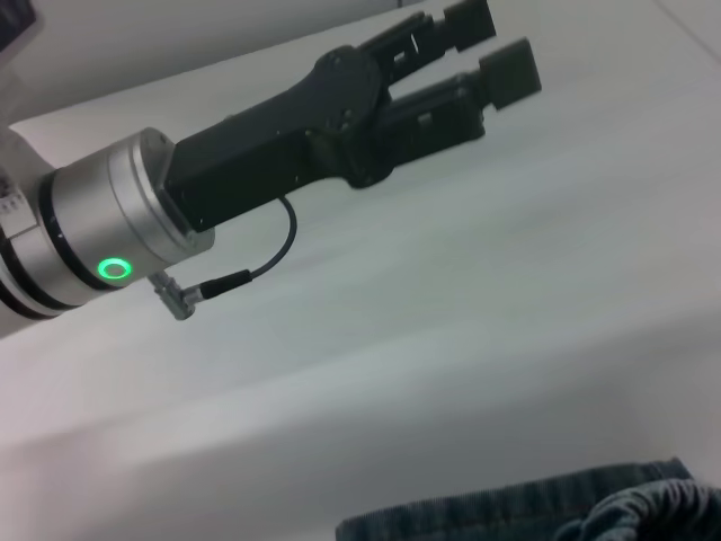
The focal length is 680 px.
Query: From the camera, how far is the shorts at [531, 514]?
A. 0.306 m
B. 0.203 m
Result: A
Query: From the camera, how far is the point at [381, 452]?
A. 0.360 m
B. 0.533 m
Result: A
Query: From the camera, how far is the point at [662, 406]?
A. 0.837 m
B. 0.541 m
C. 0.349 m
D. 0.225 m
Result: C
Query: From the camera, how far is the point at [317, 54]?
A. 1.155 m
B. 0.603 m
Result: B
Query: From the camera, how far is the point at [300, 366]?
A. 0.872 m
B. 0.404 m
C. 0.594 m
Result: B
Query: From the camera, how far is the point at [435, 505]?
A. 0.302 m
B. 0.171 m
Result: A
